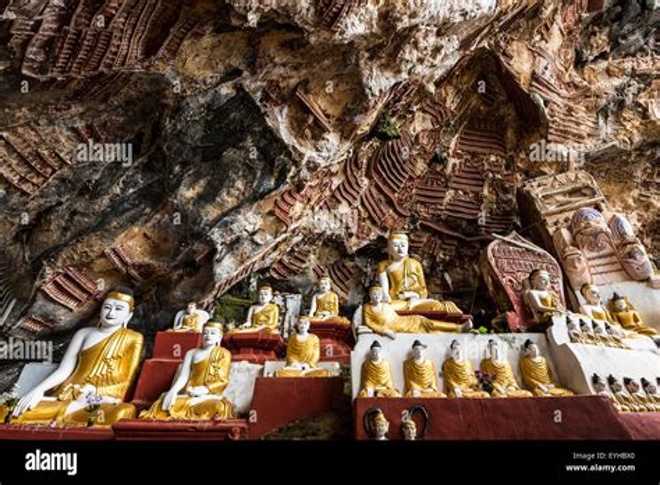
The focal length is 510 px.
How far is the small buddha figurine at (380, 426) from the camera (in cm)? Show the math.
Edge pixels: (379, 408), (379, 440)
True size ≈ 27.7 cm
Apparent size = 440 - 408 = 32 px
Depth = focal length · true size / apparent size = 510 · 27.7 / 32 = 441.5 cm
